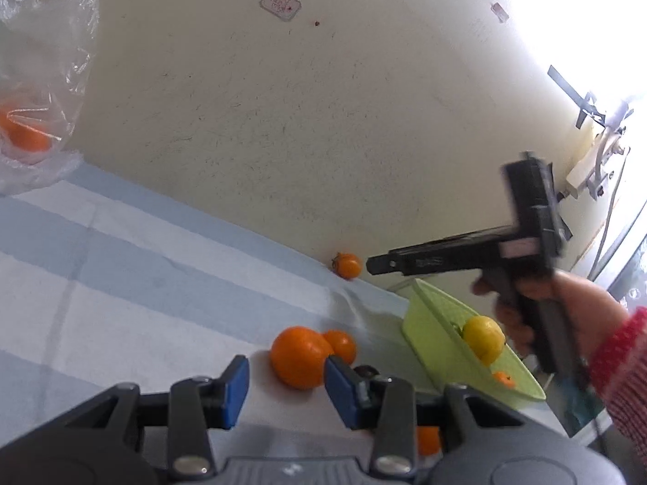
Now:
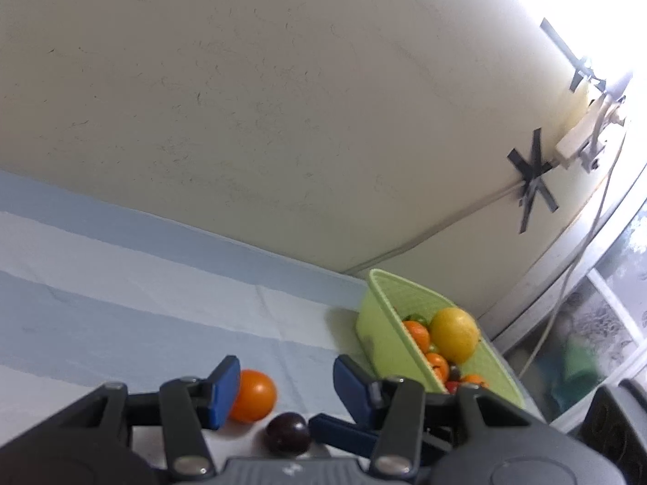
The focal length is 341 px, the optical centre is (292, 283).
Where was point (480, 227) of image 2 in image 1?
hidden
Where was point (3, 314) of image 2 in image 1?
[132, 270]
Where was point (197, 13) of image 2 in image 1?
[287, 60]
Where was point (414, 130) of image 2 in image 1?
[448, 165]
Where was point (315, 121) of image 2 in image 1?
[371, 155]
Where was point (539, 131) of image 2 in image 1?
[550, 165]
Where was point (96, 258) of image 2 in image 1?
[201, 246]
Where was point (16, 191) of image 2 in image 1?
[121, 186]
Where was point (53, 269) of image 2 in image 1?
[168, 247]
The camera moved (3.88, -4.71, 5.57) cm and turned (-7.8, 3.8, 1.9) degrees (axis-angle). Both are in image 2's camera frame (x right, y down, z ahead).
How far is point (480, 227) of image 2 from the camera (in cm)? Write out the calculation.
Same point in image 1: hidden, so can't triangulate
Estimated depth: about 44.6 cm
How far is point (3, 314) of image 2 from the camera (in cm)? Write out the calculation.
Same point in image 1: (132, 270)
Lens distortion: too large to triangulate
Estimated depth: about 13.0 cm
